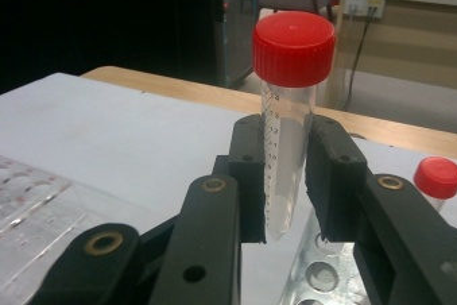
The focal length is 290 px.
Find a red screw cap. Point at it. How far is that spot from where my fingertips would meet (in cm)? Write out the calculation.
Where the fingertips would meet: at (287, 165), depth ~ 11.2 cm
Red screw cap: at (293, 35), depth ~ 6.8 cm
Ahead = object depth - fingertip depth = 6.8 - 11.2 = -4.4 cm
Right of the fingertips ~ -0.2 cm
Down from the fingertips ~ -3.3 cm
Distance = sqrt(ahead**2 + right**2 + down**2) = sqrt((-4.4)**2 + (-0.2)**2 + (-3.3)**2) = 5.5 cm
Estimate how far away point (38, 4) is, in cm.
96.0
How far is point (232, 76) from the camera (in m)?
1.83
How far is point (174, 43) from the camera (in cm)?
141.8
